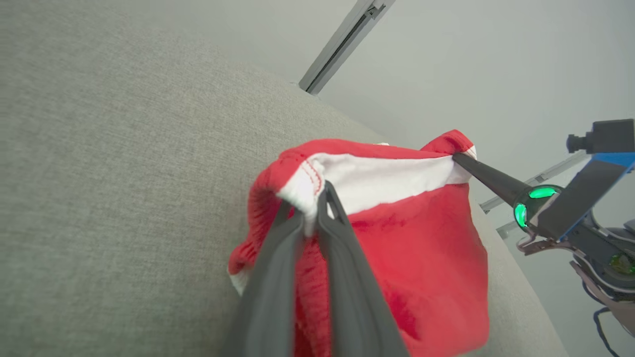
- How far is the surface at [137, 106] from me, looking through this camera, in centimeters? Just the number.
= 15.1
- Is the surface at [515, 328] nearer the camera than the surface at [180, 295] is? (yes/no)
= No
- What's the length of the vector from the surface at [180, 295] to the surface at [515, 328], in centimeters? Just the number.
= 39.7
